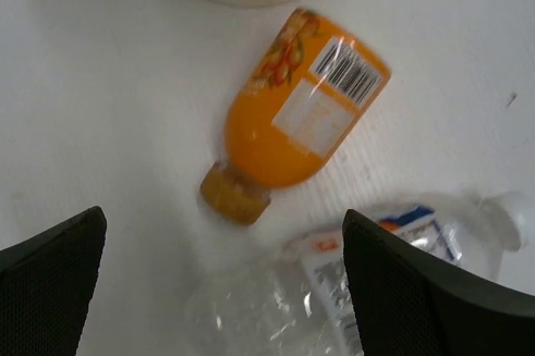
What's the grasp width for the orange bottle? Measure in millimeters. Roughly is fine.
Roughly 58 mm.
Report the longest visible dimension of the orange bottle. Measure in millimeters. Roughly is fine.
Roughly 115 mm.
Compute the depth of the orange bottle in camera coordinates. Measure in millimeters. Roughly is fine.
Roughly 204 mm.
